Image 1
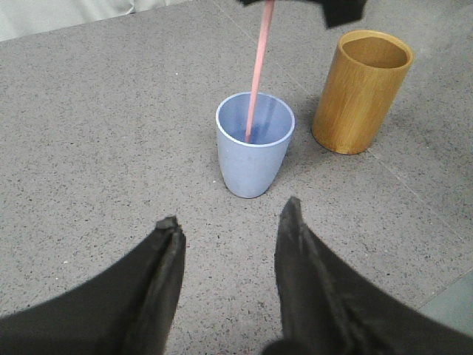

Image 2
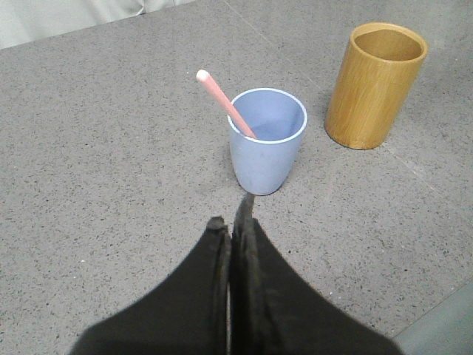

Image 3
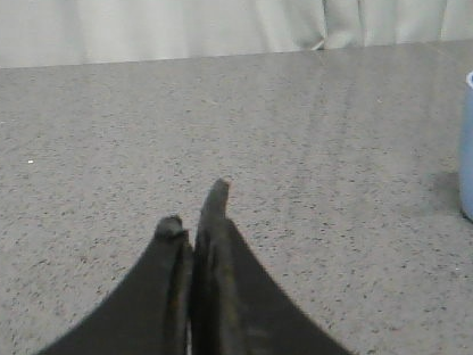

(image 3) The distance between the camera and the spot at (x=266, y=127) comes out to 0.578 metres.
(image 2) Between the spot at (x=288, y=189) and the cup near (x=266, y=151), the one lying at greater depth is the spot at (x=288, y=189).
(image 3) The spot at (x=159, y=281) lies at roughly 0.091 metres from the camera.
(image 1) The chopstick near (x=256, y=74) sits 0.324 metres from the camera.
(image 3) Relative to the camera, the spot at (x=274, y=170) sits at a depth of 0.501 metres.
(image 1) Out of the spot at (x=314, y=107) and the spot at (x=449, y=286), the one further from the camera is the spot at (x=314, y=107).
